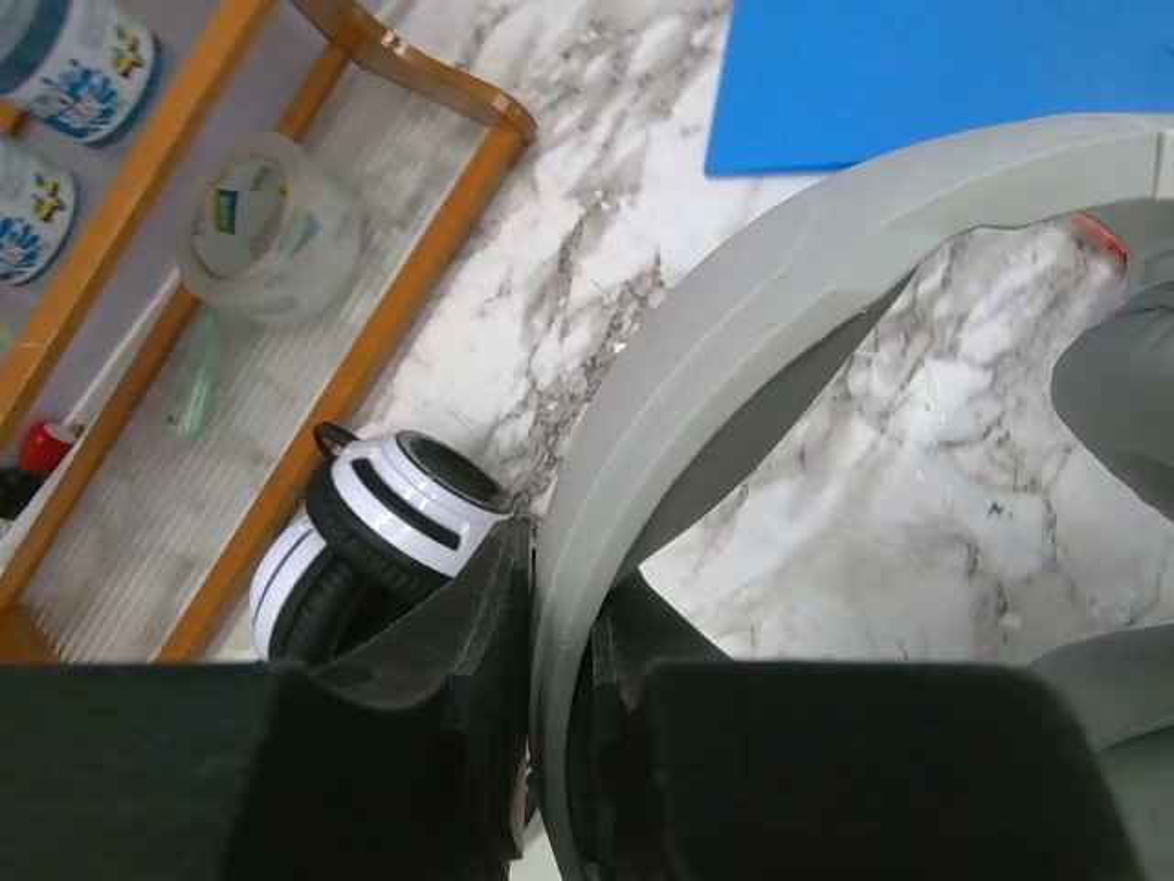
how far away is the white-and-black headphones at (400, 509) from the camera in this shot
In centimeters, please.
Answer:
31.0
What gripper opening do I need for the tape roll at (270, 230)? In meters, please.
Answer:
0.114
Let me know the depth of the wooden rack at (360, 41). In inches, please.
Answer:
17.6
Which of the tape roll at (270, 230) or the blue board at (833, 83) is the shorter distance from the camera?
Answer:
blue board
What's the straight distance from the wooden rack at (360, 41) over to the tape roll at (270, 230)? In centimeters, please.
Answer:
13.5
